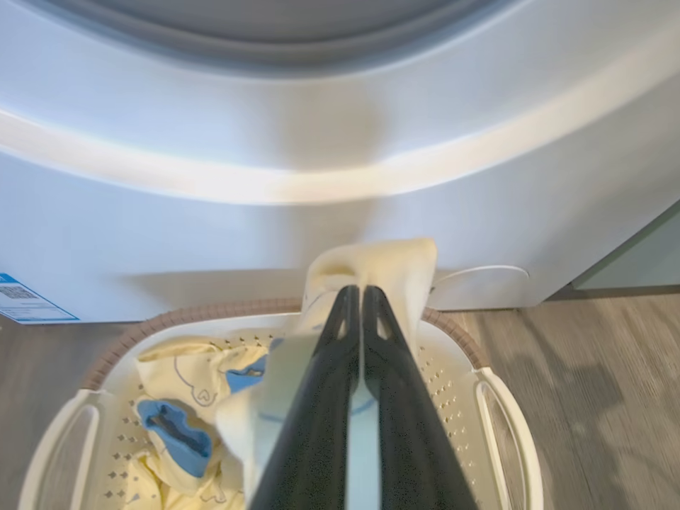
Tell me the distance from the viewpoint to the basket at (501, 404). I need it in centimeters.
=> approx. 23.6 cm
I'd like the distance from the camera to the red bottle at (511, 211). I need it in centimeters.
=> not visible
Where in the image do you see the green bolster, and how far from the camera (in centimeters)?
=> no green bolster in view
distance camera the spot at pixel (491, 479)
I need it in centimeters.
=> approx. 23.4 cm
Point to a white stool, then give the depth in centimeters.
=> white stool not visible
